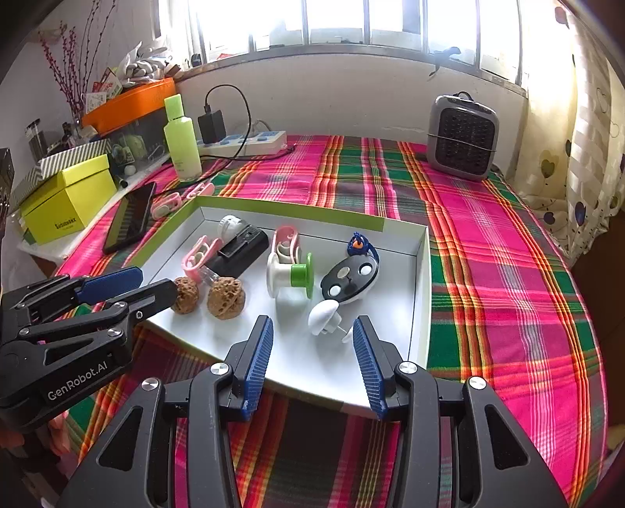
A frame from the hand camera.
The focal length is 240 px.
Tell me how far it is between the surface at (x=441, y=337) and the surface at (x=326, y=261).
~0.114 m
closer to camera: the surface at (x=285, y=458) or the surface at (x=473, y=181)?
The surface at (x=285, y=458)
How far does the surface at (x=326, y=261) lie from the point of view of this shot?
~0.207 m
